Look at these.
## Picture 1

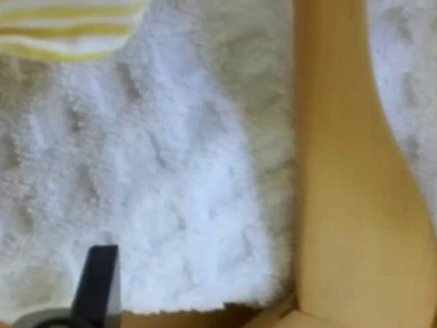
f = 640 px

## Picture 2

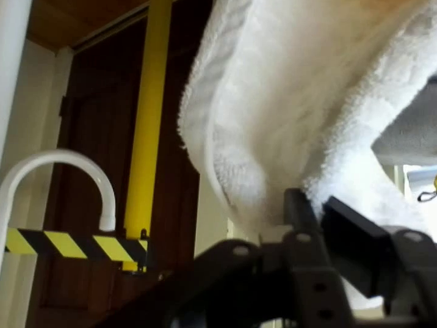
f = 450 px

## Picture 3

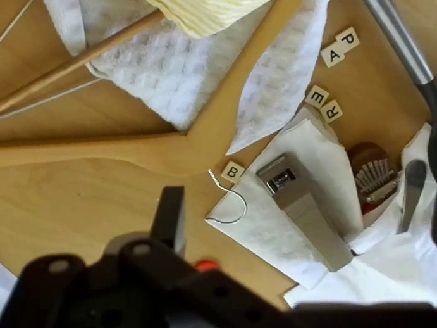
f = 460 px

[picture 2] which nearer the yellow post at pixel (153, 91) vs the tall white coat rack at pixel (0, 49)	tall white coat rack
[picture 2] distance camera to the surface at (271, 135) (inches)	6
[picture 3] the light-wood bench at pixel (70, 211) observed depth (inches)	18
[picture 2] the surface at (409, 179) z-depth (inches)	34
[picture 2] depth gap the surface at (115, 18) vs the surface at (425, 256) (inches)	70
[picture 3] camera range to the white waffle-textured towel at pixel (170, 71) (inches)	16
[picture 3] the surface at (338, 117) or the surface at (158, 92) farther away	surface at (338, 117)
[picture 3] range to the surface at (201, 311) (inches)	3
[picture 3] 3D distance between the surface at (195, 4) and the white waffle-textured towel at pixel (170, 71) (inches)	3
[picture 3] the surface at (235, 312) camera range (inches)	3
